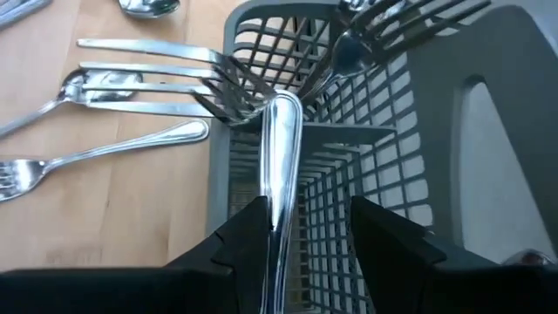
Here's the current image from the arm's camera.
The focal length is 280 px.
Q: If someone named the wrong side of the shiny utensil handle at (282,117) for the spoon at (72,94) from the camera's view, which side would the error say: right or left? Return JSON.
A: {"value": "right"}
Q: If the image were flipped so that left becomes right, which side of the slim utensil handle at (188,132) would the spoon at (72,94) be on, left or right? Return JSON.
A: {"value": "right"}
Q: Suppose the spoon at (72,94) and the shiny utensil handle at (282,117) were aligned directly in front of the lens, one behind the other. Which would hide the other, the spoon at (72,94) or the shiny utensil handle at (282,117)? Return JSON.
A: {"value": "the shiny utensil handle"}
Q: Imagine a barrier running down the left edge of the frame. Which would be nearer to it sideways, the shiny utensil handle at (282,117) or the slim utensil handle at (188,132)? Return JSON.
A: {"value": "the slim utensil handle"}
Q: If a grayscale depth render shows close things white and distant things black, which would be whiter, the slim utensil handle at (188,132) or the shiny utensil handle at (282,117)? Return JSON.
A: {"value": "the shiny utensil handle"}
